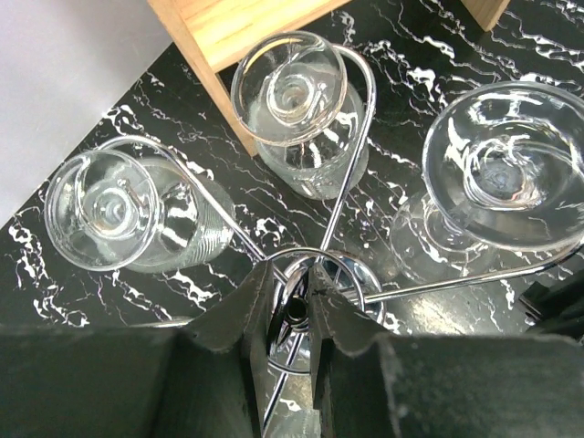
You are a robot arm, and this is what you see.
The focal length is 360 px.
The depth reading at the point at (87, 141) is 562 mm.
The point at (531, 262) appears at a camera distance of 451 mm.
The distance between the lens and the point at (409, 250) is 472 mm.
